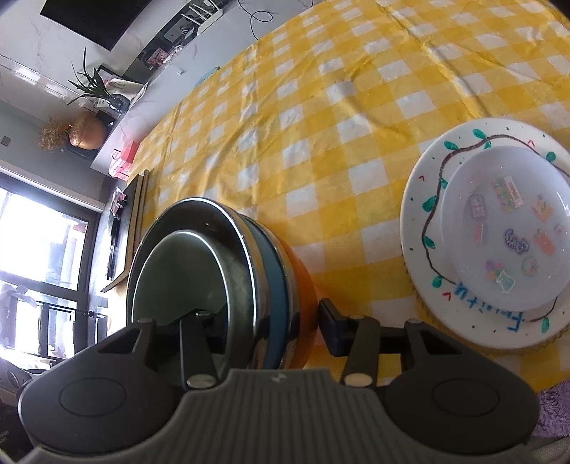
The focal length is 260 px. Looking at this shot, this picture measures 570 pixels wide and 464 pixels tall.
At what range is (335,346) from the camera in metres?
0.098

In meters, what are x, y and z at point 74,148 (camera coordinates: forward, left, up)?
(1.690, 1.779, 0.793)

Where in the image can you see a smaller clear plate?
[506, 228]

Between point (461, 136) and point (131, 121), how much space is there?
201.3 centimetres

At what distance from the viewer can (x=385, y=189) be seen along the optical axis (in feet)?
0.619

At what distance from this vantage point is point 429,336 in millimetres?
77

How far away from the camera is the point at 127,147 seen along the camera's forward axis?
1.637 m

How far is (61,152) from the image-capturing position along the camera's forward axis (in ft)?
5.550

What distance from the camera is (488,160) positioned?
126mm

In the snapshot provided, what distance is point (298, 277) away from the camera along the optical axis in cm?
12.6

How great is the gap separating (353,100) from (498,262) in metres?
0.196

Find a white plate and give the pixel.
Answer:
(428, 200)

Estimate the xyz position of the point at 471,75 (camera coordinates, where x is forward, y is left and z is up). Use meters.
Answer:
(0.159, -0.171, 0.148)

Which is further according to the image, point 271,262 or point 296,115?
point 296,115

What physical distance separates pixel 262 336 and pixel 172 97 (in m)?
1.805

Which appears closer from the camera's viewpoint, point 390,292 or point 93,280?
point 390,292

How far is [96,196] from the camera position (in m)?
2.071

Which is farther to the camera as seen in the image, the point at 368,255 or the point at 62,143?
the point at 62,143

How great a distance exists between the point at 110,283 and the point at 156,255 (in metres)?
0.354
